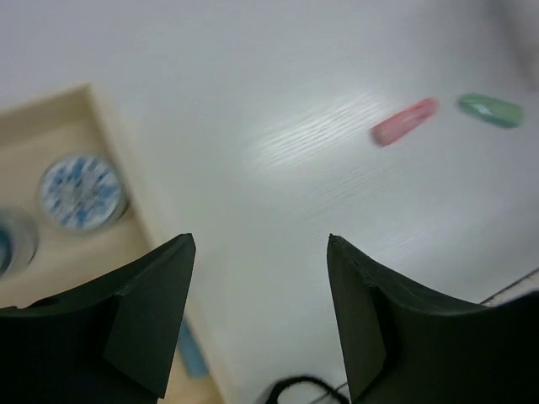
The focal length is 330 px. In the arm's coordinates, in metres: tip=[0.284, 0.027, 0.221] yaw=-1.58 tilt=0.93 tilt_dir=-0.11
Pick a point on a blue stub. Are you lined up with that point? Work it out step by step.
Blue stub: pixel (192, 353)
Where the gripper would land if lowered straight down: (239, 230)
Offset right in the image: about -0.049 m
Offset up in the image: about -0.125 m
Image right, in the arm's axes = (cos(yaw), sin(yaw)) = (cos(-1.58), sin(-1.58)) = (-0.009, -1.000)
Image up, in the arm's axes = (-sin(yaw), cos(yaw)) = (1.000, -0.009)
Move = offset right * image right + offset up * image up = -0.049 * (-0.009, -1.000) + (-0.125) * (1.000, -0.009) = (-0.125, 0.050) m
Target = tip + move = (0.284, 0.027) + (-0.125, 0.050) = (0.159, 0.077) m
Distance to move = sqrt((-0.125)^2 + 0.050^2) = 0.135 m
Lined up (within 0.02 m)? 0.135 >= 0.02, so no
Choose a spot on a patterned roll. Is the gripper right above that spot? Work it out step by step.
Patterned roll: pixel (82, 191)
Where the gripper would land if lowered straight down: (239, 230)
Offset right in the image: about -0.129 m
Offset up in the image: about 0.035 m
Image right, in the arm's axes = (cos(yaw), sin(yaw)) = (cos(-1.58), sin(-1.58)) = (-0.009, -1.000)
Image up, in the arm's axes = (-sin(yaw), cos(yaw)) = (1.000, -0.009)
Move = offset right * image right + offset up * image up = -0.129 * (-0.009, -1.000) + 0.035 * (1.000, -0.009) = (0.036, 0.129) m
Target = tip + move = (0.284, 0.027) + (0.036, 0.129) = (0.320, 0.156) m
Distance to move = sqrt(0.036^2 + 0.129^2) = 0.134 m
Lined up (within 0.02 m)? 0.134 >= 0.02, so no
